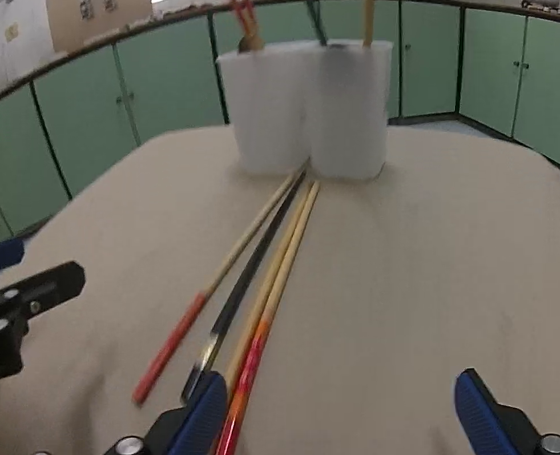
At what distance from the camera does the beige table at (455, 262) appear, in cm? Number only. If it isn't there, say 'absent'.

20.6

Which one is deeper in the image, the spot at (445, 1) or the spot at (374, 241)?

spot at (445, 1)

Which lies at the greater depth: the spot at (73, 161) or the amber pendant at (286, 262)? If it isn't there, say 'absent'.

absent

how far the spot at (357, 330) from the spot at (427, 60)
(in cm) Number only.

198.9

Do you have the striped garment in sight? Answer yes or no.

No.

